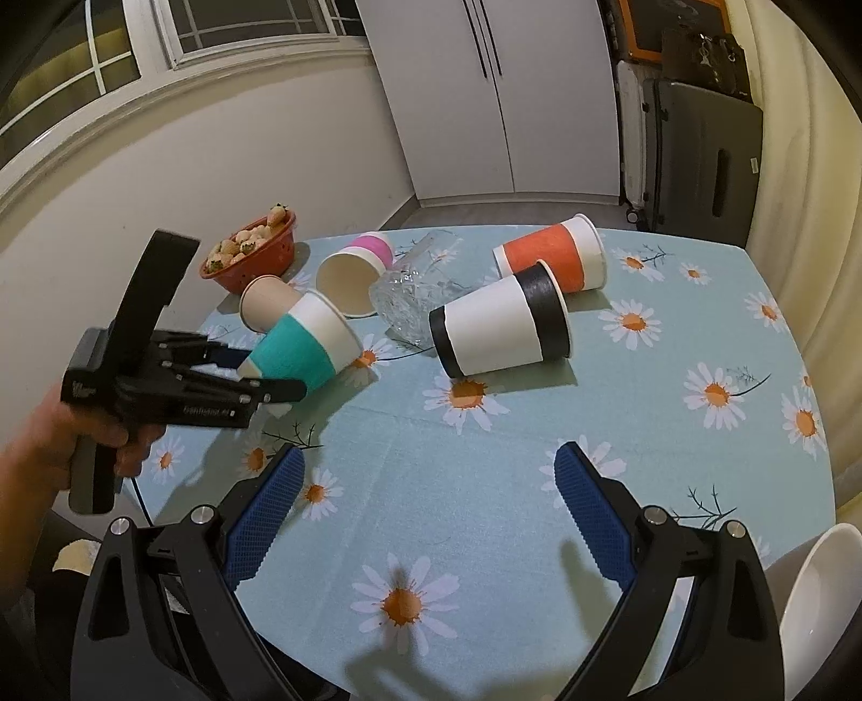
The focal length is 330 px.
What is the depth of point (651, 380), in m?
0.208
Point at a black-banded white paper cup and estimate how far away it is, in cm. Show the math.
Pixel: (513, 322)
Edges: (435, 346), (565, 305)
Size in pixels = sqrt((565 - 435)^2 + (346 - 305)^2) = 136 px
Real size ≈ 9.1 cm
Distance = focal length * real size / size in pixels = 330 * 9.1 / 136 = 22.1 cm
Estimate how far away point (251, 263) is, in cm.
41.8
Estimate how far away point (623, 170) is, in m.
1.091
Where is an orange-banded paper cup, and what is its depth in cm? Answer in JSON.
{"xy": [570, 247], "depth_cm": 24.5}
